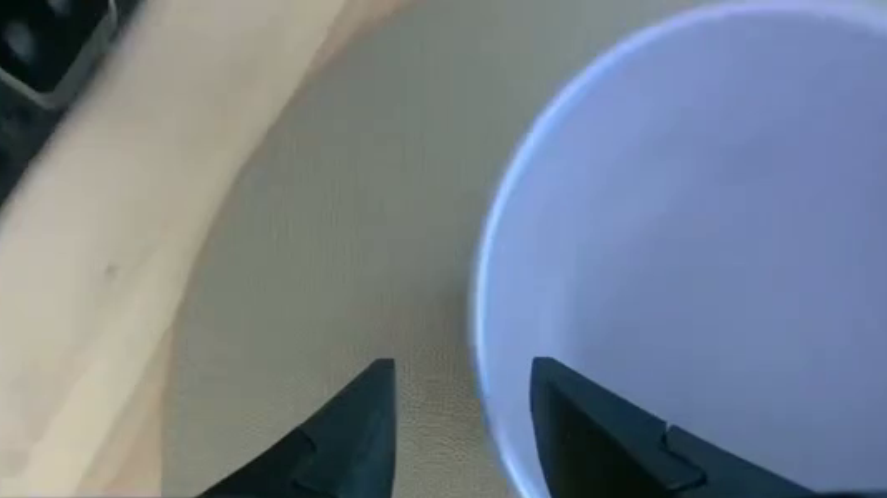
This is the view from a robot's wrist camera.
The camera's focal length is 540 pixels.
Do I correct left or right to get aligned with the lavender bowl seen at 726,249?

Right.

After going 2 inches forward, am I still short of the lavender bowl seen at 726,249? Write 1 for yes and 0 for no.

1

